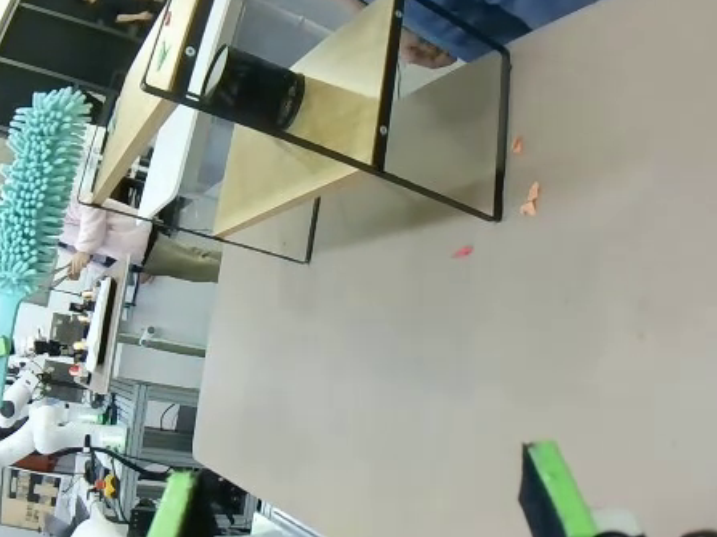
**Question:** Can you tell me whether the point at (241, 215) or the point at (461, 303) is closer to the camera? Tell me briefly.
**Answer:** Closer: the point at (461, 303)

**Question:** Length of the straight line joining the point at (560, 396) and the point at (5, 4)? Answer in a sentence.
**Answer:** My estimate is 6.163 meters.

**Question:** Does the camera see the point at (5, 4) from a shorter distance than the point at (661, 332)?
**Answer:** No

**Question:** Say the depth of the point at (400, 116). Tell me briefly.
**Answer:** 0.773 meters, roughly.

**Question:** Tell me how far into the scene the point at (483, 226) sits, measured from the camera. Tell me briefly.
**Answer:** Looks like 0.587 meters.

**Question:** What's the distance from my viewpoint to the point at (560, 396)? Tell me briefly.
**Answer:** 0.458 meters.

**Question:** How far does the point at (461, 303) sit from the point at (661, 332)? Answer in a sentence.
**Answer:** My estimate is 0.232 meters.

